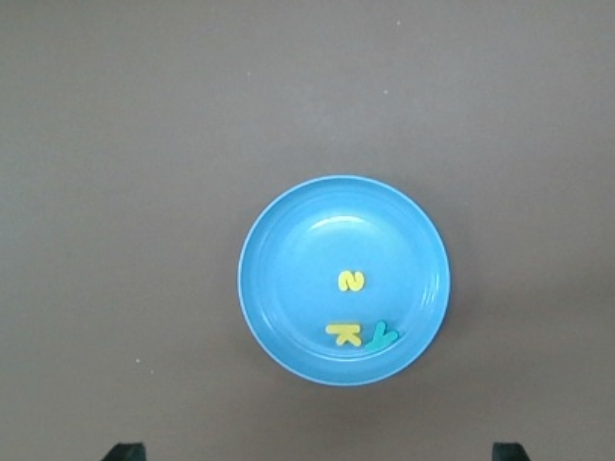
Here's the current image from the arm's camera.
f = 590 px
Where along the depth axis is the point at <544, 61>, counting from the camera in centimeters? Round it.
Looks like 53cm.
Compute the depth of the point at <271, 303> in camera coordinates. In centimeters, please. Round it.
57cm.
From the camera, how far is the point at <345, 30> in centimeters? Round it.
56cm, roughly.
